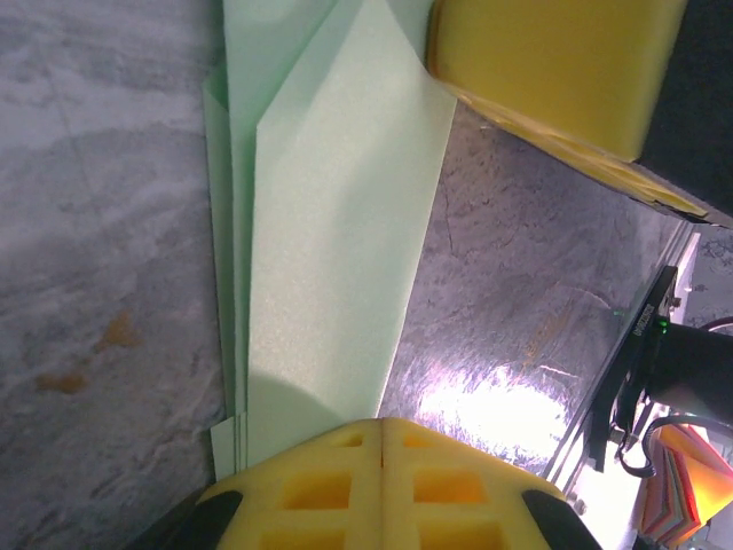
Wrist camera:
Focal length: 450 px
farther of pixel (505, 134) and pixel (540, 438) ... pixel (540, 438)
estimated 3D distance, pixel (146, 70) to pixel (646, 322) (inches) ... 14
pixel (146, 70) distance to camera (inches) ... 2
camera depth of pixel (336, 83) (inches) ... 3
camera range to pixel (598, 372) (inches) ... 11
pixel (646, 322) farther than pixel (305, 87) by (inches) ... 10
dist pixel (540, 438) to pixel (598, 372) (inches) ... 4
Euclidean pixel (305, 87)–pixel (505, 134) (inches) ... 3
